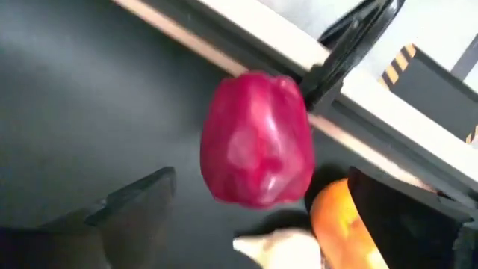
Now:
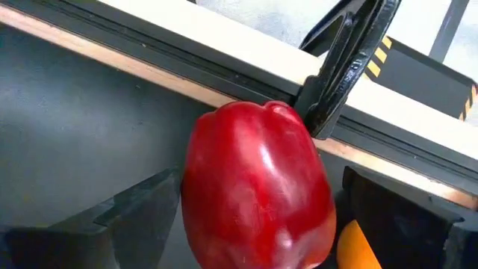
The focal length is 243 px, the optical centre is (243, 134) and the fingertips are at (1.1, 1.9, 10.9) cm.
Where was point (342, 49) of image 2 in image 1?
[346, 47]
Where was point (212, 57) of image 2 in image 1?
[241, 35]
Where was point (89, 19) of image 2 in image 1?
out of view
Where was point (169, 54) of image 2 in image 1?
[208, 26]
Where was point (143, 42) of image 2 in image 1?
[189, 13]
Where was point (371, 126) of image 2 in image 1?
[359, 114]
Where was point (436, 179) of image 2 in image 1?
[403, 167]
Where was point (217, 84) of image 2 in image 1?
[242, 58]
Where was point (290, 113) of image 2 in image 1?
[294, 89]
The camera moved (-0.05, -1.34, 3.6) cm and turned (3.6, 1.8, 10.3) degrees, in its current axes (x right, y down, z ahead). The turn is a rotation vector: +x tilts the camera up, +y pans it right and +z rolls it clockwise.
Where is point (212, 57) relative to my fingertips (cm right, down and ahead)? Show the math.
Same point in image 1: (241, 35)
Lens distortion: small
Corrected for the turn = (241, 35) rotated by (-3.6, -1.8, -10.3) degrees = (218, 55)
Parallax in x = 218 - 212 = 6 px, too small to triangulate
Depth by eye ≈ 13.4 cm
Right of the camera = (x - centre x) * depth / focal length = (212 - 243) * 13.4 / 243 = -1.7 cm
Down from the camera = (y - centre y) * depth / focal length = (57 - 134) * 13.4 / 243 = -4.2 cm
Offset = (right, down, depth) - fingertips = (-1.7, -4.2, 13.4) - (1.1, 1.9, 10.9) = (-2.8, -6.1, 2.5) cm
Is that point where the fingertips would close? no
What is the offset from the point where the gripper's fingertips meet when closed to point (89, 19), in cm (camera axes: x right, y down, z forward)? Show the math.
Same point in image 1: out of view, so can't triangulate
Depth by eye ≈ 12.9 cm
Right of the camera ≈ -8.3 cm
Down from the camera ≈ -6.2 cm
Offset = (right, down, depth) - fingertips = (-8.3, -6.2, 12.9) - (1.1, 1.9, 10.9) = (-9.4, -8.1, 2.0) cm
Is that point where the fingertips would close? no
